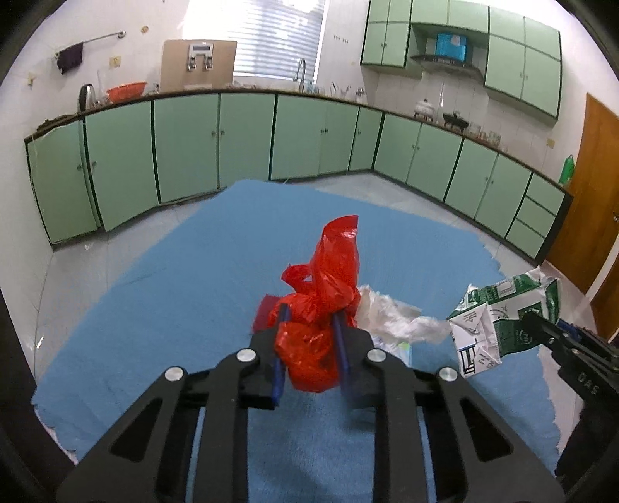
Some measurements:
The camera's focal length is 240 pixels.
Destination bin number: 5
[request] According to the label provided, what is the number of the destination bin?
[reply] Bin number 5
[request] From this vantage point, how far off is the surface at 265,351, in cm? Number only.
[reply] 8.3
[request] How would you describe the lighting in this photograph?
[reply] The scene is brightly lit, with strong daylight entering from the back of the room.
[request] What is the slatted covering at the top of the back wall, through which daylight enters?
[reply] Blinds
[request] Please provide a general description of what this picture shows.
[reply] A robotic gripper holds a crumpled red plastic item above a blue-covered surface with other plastic packaging, in a room with green kitchen cabinets.
